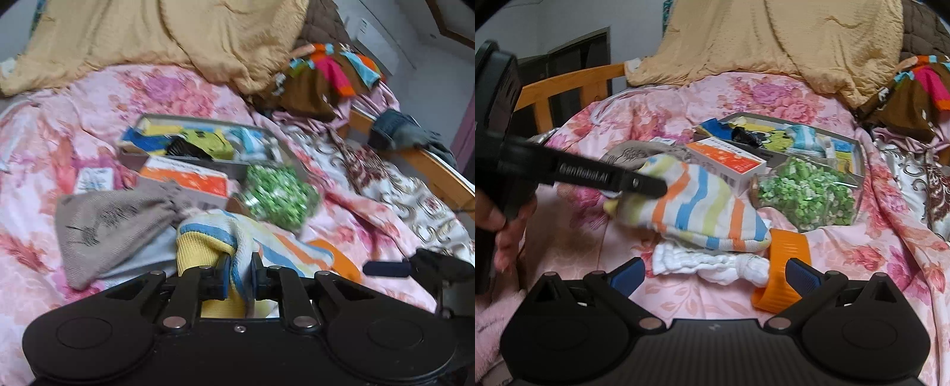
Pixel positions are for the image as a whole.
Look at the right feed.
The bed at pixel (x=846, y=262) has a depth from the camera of 214 mm.
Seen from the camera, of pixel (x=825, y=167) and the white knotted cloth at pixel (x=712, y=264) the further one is pixel (x=825, y=167).
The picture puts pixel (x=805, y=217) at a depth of 256 mm.
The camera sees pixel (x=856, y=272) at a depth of 201 mm.
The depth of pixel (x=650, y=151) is 277 mm.
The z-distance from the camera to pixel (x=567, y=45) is 1212 mm.
